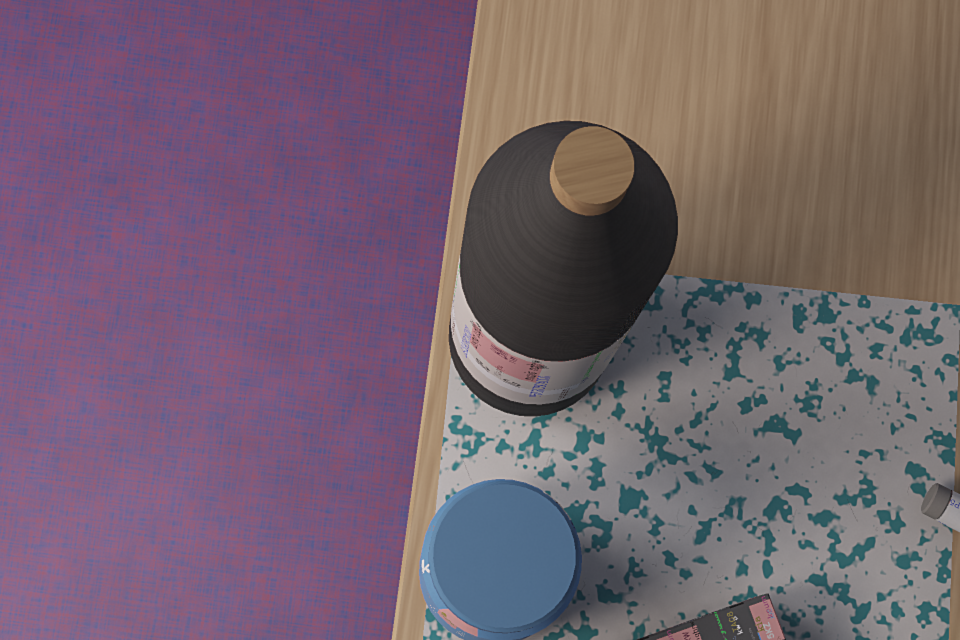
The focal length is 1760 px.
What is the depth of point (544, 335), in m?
0.744
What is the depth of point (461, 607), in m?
0.820
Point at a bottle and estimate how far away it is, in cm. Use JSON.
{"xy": [557, 263], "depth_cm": 69.2}
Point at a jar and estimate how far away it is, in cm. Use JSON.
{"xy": [499, 561], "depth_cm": 82.5}
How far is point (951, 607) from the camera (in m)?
0.936
